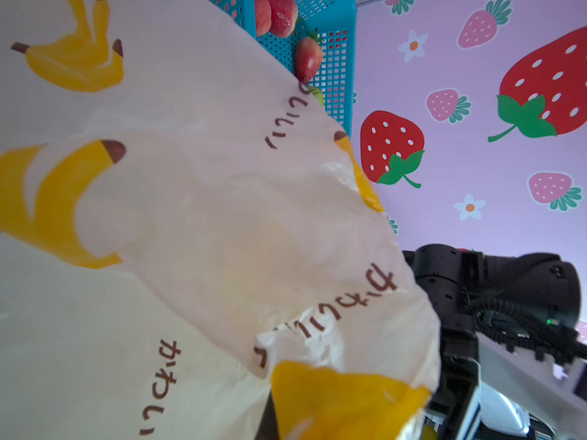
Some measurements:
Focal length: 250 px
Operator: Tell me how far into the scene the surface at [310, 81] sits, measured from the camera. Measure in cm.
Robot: 55.3 centimeters.
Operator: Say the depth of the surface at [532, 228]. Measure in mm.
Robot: 572 millimeters.
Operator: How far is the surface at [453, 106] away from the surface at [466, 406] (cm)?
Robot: 63.9 centimeters.
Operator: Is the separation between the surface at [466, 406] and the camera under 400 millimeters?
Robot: Yes.
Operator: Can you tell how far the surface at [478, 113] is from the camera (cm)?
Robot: 58.1 centimeters.
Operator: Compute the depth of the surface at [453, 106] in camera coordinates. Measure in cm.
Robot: 60.2 centimeters.
